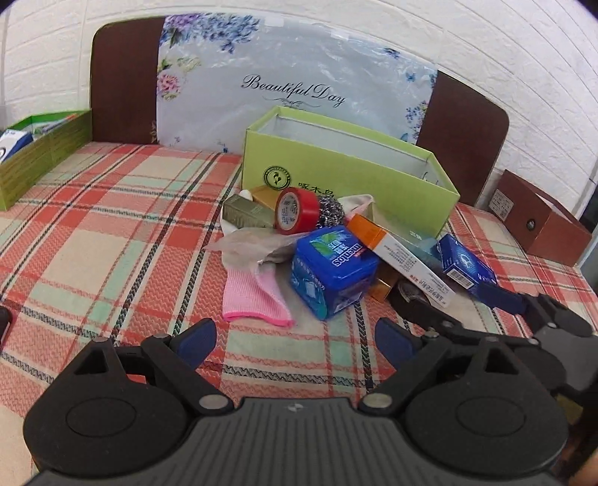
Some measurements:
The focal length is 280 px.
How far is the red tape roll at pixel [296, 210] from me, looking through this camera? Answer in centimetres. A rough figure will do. The camera is 25 centimetres from the red tape roll at pixel [296, 210].
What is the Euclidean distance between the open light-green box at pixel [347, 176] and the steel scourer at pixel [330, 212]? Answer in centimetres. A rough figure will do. About 7 centimetres apart.
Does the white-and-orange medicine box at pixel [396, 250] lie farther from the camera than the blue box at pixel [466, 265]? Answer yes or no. No.
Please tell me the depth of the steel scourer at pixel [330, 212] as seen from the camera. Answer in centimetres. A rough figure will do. The steel scourer at pixel [330, 212] sits about 27 centimetres away.
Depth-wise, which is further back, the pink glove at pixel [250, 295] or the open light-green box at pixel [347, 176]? It's the open light-green box.
